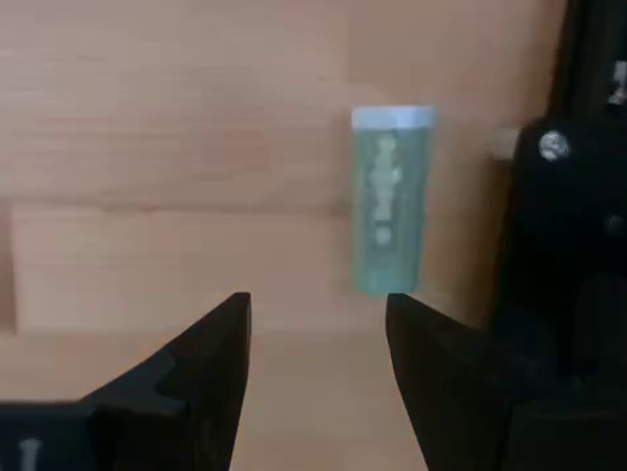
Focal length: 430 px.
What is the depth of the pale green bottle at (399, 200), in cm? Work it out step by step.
True size ≈ 2.6 cm
Edge pixels: (353, 200), (425, 200)
Apparent size = 425 − 353 = 72 px
Depth = focal length × true size / apparent size = 430 × 2.6 / 72 = 15.5 cm
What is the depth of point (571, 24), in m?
0.151
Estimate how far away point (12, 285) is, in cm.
14.6
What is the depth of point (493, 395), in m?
0.062
